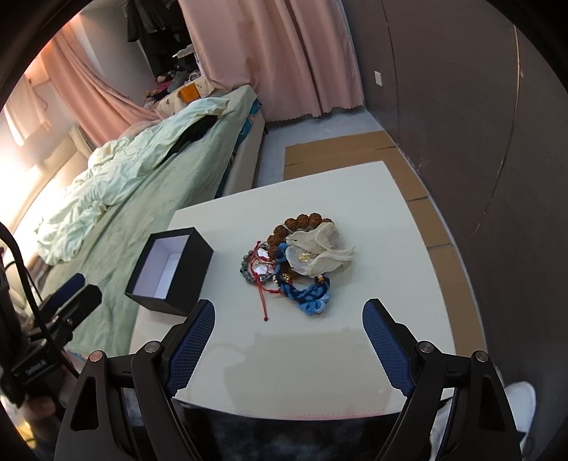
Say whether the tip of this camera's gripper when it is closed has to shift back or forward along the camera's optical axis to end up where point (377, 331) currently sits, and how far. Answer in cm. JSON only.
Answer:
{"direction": "back", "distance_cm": 4.0}

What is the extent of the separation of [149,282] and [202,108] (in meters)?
0.775

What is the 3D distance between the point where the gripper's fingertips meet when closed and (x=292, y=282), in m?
0.129

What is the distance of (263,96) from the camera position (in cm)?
133.8

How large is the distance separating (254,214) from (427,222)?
2.297ft

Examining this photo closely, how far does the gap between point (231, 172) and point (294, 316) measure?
0.727m

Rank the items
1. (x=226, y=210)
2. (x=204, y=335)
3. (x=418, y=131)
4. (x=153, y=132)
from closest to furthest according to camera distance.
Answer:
(x=204, y=335) < (x=226, y=210) < (x=418, y=131) < (x=153, y=132)

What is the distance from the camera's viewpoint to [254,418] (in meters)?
0.174

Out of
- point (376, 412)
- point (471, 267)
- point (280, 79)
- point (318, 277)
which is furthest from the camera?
point (280, 79)

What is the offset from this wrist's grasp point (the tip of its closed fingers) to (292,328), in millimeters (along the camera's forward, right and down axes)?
(94, 5, 55)

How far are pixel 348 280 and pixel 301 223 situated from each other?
96mm

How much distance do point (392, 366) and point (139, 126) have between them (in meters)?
1.999

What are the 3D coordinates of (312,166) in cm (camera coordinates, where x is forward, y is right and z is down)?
(113.6, 14.0, -42.5)

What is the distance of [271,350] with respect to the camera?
0.704 feet

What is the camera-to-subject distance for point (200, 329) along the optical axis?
0.089 m

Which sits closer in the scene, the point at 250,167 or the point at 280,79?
the point at 250,167

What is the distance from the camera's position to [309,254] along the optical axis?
23.9 centimetres

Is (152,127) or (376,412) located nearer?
(376,412)

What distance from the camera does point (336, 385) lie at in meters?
0.173

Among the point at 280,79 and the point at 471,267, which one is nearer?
the point at 471,267

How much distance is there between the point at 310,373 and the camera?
0.617 feet

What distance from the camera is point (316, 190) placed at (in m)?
0.341

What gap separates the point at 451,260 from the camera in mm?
602

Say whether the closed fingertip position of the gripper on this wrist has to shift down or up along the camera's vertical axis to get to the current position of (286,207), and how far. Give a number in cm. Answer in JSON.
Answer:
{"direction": "up", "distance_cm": 9.3}

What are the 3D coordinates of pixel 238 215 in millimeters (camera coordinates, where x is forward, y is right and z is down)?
(364, -83, -49)

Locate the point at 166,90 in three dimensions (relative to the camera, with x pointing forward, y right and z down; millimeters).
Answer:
(1613, -1268, -1610)

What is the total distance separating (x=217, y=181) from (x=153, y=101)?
1864mm
